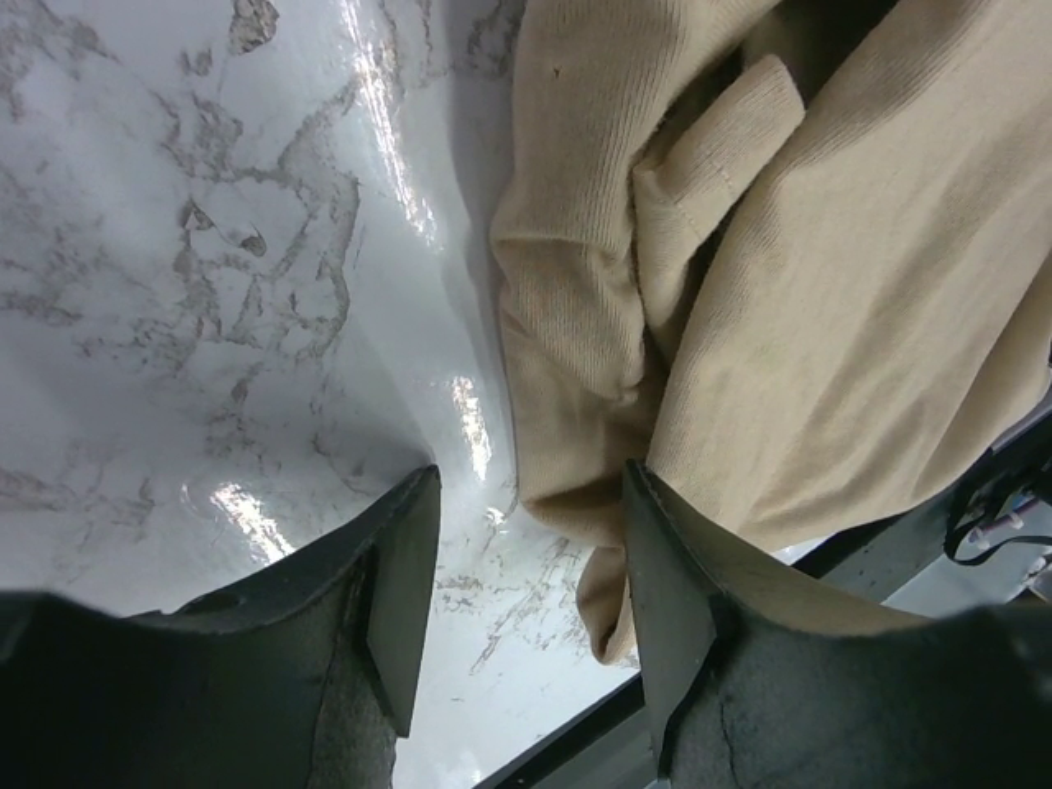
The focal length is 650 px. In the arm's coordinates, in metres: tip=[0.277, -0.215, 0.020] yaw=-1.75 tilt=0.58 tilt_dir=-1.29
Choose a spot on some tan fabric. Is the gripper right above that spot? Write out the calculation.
Tan fabric: pixel (857, 346)
Spot straight below the gripper: (500, 444)
Offset right in the image ~ 0.094 m
Offset up in the image ~ 0.013 m
Image right, in the arm's axes = (cos(yaw), sin(yaw)) = (cos(-1.75), sin(-1.75)) = (-0.178, -0.984)
Image up, in the arm's axes = (-sin(yaw), cos(yaw)) = (0.984, -0.178)
Move = offset right * image right + offset up * image up = 0.094 * (-0.178, -0.984) + 0.013 * (0.984, -0.178) = (-0.004, -0.095) m
Target = tip + move = (0.277, -0.215) + (-0.004, -0.095) = (0.273, -0.310) m
Distance to move = sqrt((-0.004)**2 + (-0.095)**2) = 0.095 m
Lined up (within 0.02 m)? 0.095 >= 0.02, so no
